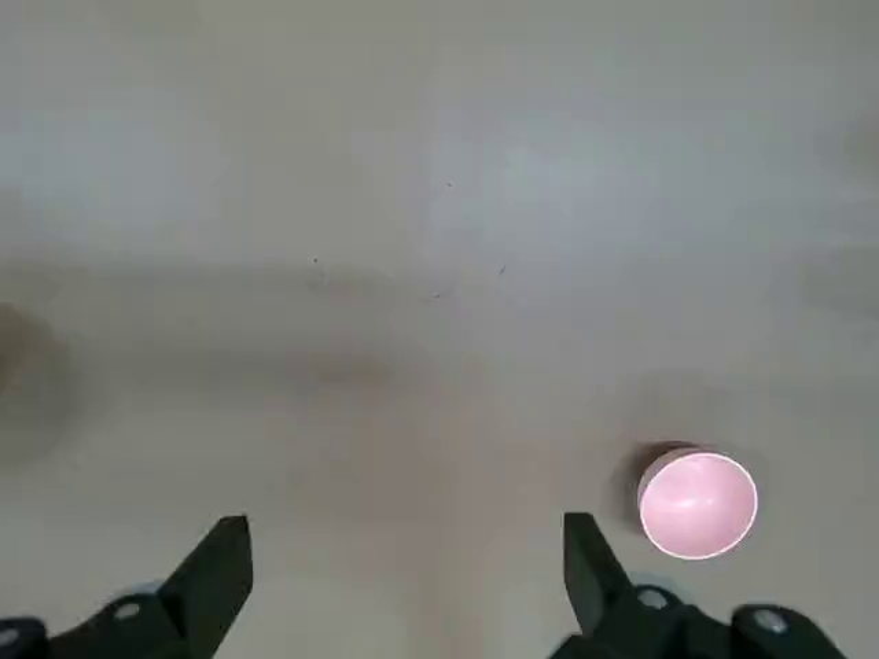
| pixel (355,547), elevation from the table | 0.0cm |
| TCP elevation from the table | 40.8cm |
